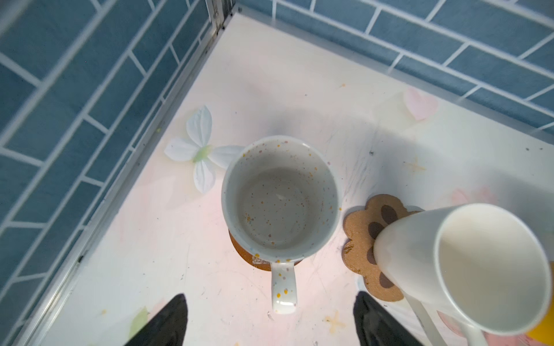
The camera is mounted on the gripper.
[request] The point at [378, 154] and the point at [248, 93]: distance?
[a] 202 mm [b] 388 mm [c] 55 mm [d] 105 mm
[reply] a
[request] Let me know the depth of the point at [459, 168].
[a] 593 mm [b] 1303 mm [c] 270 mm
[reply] c
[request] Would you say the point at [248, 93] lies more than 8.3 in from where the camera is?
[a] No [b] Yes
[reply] b
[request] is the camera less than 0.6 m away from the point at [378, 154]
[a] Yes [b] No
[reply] a
